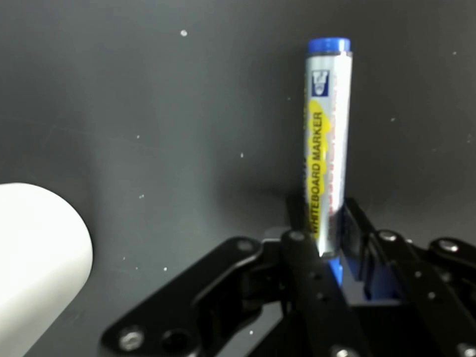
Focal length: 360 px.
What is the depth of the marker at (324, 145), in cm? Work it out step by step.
Actual size ≈ 1.8 cm
Endpoints: (304, 145), (346, 147)
Size in the image = √((346 - 304)² + (147 - 145)²) = 42 px
Distance = focal length · actual size / size in the image = 360 · 1.8 / 42 = 15.4 cm
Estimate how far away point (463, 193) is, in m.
0.169
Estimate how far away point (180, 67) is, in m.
0.164
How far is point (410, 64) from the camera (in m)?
0.158
